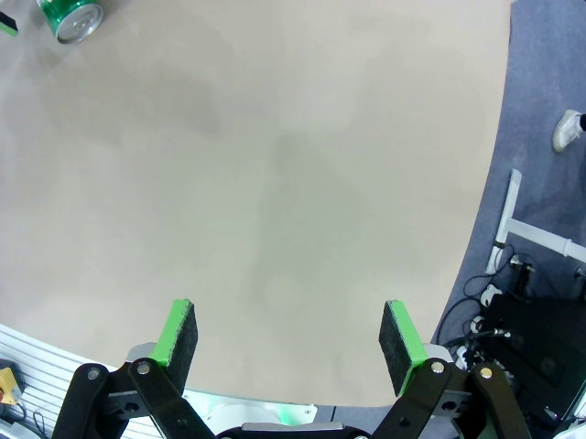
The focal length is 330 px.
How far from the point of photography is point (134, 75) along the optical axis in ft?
0.87

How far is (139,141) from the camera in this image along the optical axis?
0.918 feet

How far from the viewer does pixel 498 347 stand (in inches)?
47.76

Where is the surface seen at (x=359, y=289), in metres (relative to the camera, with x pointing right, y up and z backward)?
(0.069, -0.068, -0.341)

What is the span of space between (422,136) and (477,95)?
9.2 cm

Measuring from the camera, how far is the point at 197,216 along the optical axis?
30.3 cm

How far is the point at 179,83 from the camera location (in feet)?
0.90

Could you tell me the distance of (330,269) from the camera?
13.06 inches

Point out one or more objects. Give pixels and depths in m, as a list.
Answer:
- green can (72,16): 0.201 m

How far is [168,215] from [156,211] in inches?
0.49

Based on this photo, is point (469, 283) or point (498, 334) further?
point (469, 283)

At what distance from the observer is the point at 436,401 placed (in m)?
0.07

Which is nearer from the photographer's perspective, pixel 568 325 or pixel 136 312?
pixel 136 312

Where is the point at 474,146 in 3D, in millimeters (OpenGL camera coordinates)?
(201, 88, -323)

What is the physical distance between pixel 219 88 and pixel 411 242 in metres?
0.25

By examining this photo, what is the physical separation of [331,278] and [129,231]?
0.687 ft

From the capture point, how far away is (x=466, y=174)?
0.33 m

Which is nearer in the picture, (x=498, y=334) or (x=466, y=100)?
(x=466, y=100)
